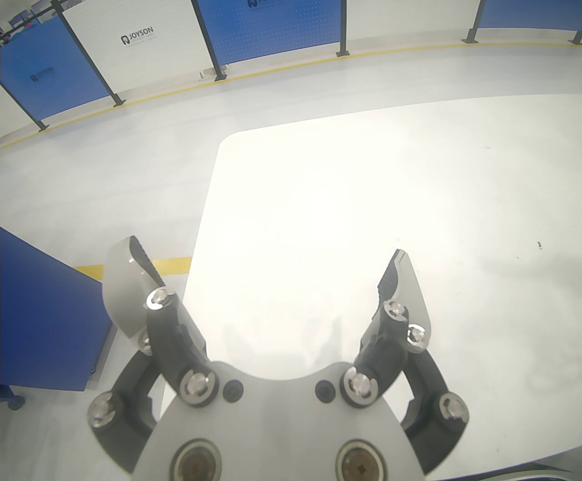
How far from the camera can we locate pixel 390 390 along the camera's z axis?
0.206 meters

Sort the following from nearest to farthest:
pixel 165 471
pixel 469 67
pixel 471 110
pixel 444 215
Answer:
pixel 165 471, pixel 444 215, pixel 471 110, pixel 469 67

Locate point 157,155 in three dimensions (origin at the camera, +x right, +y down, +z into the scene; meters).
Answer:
(-1.078, -0.728, 1.822)

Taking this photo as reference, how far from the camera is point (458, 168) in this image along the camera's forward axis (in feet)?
1.147

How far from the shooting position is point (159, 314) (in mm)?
80

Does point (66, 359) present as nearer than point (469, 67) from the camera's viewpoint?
Yes

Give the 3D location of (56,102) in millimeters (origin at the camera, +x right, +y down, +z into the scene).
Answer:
(-3051, -1848, 2628)

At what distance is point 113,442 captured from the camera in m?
0.057

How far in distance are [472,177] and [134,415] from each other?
0.471 meters

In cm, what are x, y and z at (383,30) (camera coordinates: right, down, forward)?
(104.9, -217.6, 209.6)

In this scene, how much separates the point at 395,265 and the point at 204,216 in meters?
0.339

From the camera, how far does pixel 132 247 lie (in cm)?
9.3

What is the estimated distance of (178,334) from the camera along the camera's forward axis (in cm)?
7.6

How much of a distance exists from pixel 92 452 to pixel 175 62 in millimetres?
3349

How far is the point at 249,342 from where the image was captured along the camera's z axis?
25.2 cm

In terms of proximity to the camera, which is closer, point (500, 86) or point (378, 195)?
point (378, 195)

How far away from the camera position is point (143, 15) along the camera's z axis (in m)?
1.949

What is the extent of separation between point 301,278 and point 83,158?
2839 mm

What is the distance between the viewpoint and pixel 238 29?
2120mm

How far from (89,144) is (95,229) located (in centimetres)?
147.6

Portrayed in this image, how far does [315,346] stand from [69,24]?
12.052 ft

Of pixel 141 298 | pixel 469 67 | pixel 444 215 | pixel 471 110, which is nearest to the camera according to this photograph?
pixel 141 298

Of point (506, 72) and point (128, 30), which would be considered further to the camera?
point (128, 30)
